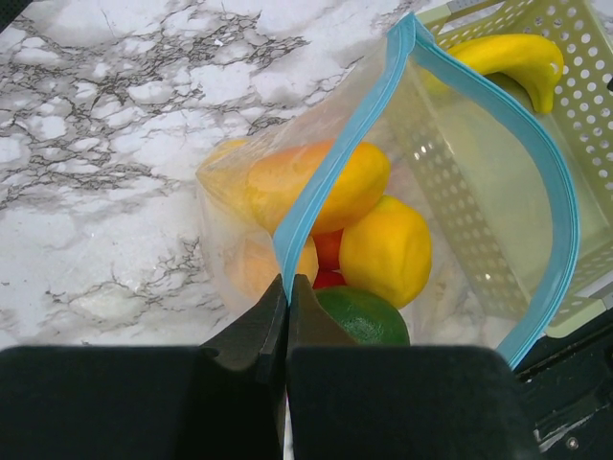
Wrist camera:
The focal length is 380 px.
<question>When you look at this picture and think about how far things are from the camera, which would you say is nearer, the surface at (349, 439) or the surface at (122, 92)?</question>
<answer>surface at (349, 439)</answer>
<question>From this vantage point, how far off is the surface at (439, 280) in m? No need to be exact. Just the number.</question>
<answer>0.38</answer>
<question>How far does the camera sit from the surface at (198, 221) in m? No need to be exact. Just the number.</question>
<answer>0.34</answer>
